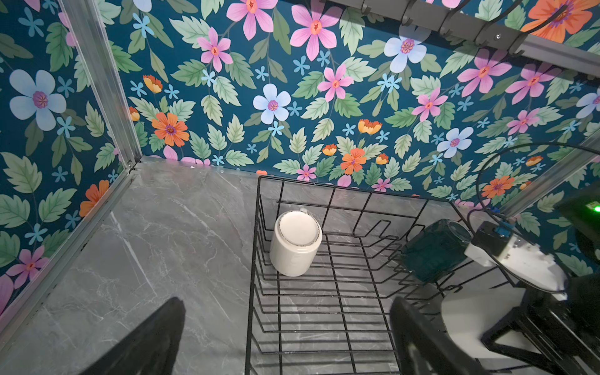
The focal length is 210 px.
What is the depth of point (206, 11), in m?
0.391
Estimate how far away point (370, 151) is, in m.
0.585
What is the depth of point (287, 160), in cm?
59.2
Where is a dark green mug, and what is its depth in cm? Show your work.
Pixel: (434, 250)
Endpoints: (410, 271), (464, 228)
Size in the image = sqrt((464 - 410)**2 + (271 - 228)**2) = 69 px
Physical size ~ 12.7 cm
Depth = focal length * physical size / size in the image = 210 * 12.7 / 69 = 38.7 cm
